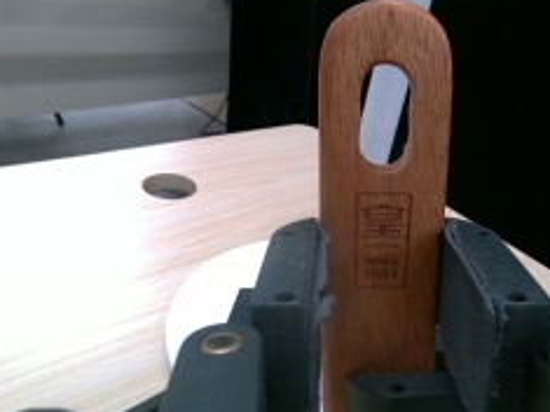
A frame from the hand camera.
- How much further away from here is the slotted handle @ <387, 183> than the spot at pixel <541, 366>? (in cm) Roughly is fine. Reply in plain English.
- The camera's distance to the slotted handle @ <387, 183> is greater than its distance to the spot at pixel <541, 366> by 2 centimeters.
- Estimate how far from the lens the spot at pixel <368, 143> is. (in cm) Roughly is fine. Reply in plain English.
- Looking through the camera, the spot at pixel <368, 143> is about 27 centimeters away.
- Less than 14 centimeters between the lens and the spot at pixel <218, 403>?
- Yes
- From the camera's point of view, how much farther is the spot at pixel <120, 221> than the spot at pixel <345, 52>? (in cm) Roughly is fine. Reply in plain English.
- From the camera, the spot at pixel <120, 221> is more distant than the spot at pixel <345, 52> by 35 centimeters.
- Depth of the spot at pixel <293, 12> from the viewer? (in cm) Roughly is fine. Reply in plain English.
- The image puts the spot at pixel <293, 12> at a depth of 134 centimeters.
